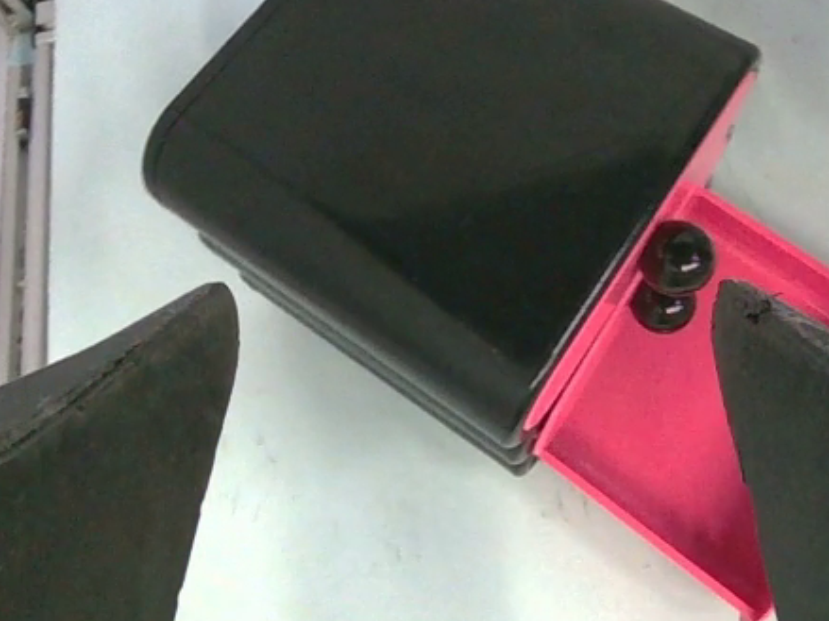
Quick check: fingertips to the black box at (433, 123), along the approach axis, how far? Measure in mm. 152
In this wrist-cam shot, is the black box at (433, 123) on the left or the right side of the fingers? left
